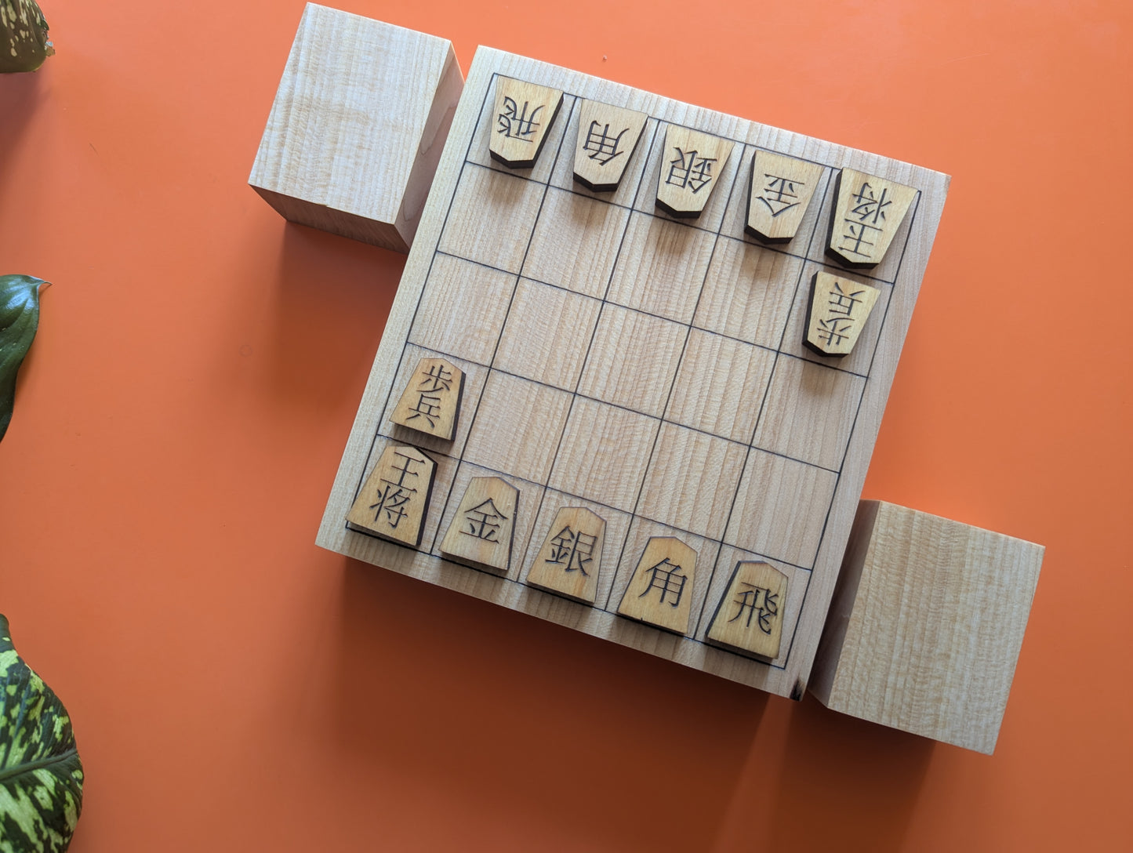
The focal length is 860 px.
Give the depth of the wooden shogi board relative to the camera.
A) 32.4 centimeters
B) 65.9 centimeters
A)
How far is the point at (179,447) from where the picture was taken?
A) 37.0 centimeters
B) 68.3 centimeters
A)
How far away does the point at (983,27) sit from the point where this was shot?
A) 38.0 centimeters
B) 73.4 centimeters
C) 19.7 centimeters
A)
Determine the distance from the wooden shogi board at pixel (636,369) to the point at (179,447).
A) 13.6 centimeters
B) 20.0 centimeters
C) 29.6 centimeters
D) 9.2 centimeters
B)
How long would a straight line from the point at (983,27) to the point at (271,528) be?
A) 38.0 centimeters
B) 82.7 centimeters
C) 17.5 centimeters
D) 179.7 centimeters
A)
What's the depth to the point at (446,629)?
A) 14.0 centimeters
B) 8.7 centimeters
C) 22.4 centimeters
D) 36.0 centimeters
D)
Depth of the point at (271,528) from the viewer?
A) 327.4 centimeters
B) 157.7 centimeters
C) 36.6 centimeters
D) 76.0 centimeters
C)
